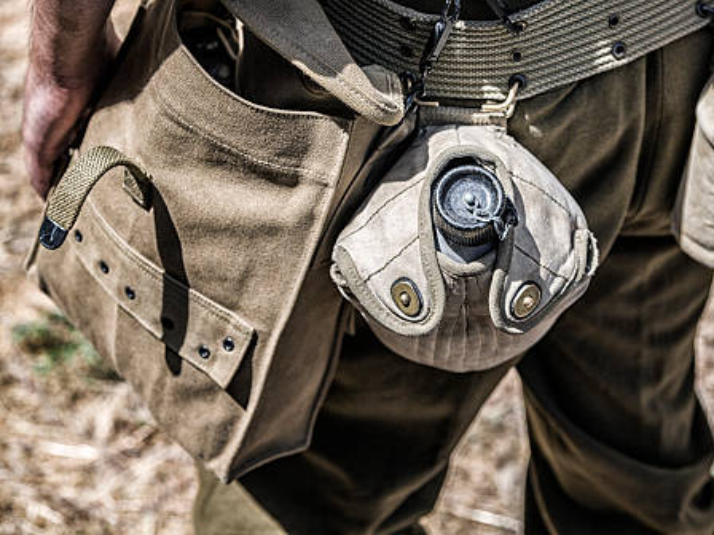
(1) Depth estimate for the field gear strap seen at x=549, y=23, please. Give it in cm. Return JSON.
Solution: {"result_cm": 121}
(2) Checking: how far is the pouch flap seen at x=413, y=241 from my camera right now? Give it in cm. Return JSON.
Solution: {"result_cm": 115}
(3) does point x=705, y=190 exceed 80 cm in distance from the camera
Return JSON.
Solution: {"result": true}
(4) Tell me how far into the scene point x=335, y=182 sits, measured from the camera. Give it in cm. Return JSON.
Solution: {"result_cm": 116}
(5) What's the distance from my viewpoint to point x=392, y=46? Give it in cm. Return JSON.
Solution: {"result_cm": 121}
(6) What's the camera depth reading for point x=192, y=433? Give it in cm. Return JSON.
Solution: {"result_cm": 129}
